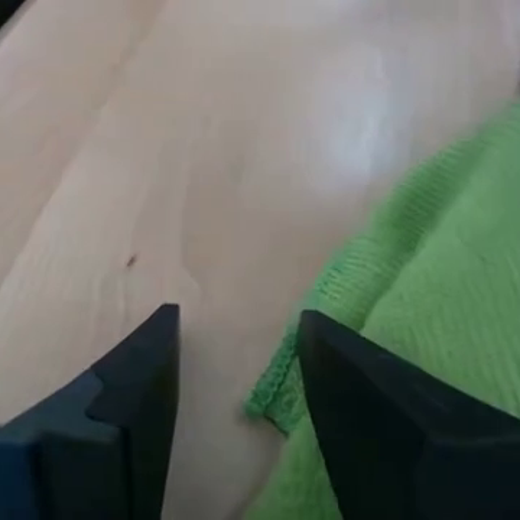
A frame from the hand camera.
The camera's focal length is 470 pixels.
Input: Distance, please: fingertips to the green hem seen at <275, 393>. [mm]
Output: About 14 millimeters
